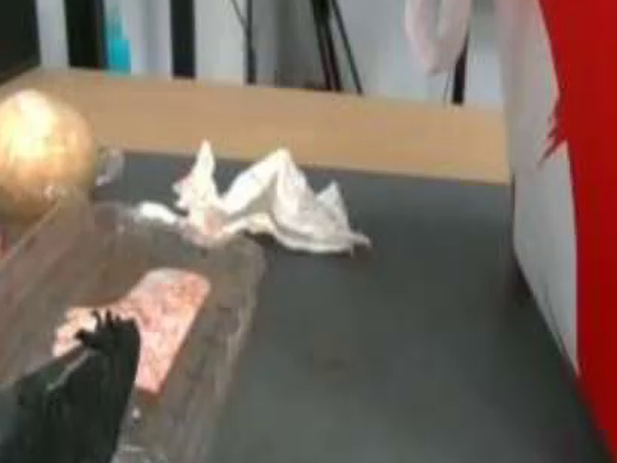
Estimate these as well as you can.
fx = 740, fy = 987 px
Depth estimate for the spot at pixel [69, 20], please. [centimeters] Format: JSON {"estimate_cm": 109.8}
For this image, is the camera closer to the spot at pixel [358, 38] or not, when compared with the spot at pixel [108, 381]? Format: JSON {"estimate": false}
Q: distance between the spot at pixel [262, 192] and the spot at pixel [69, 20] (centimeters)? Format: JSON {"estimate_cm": 69.8}
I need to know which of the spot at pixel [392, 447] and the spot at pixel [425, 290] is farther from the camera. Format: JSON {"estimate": "spot at pixel [425, 290]"}
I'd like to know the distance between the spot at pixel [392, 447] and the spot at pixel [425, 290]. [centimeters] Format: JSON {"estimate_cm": 13.9}
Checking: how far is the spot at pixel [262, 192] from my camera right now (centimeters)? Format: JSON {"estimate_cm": 49.9}
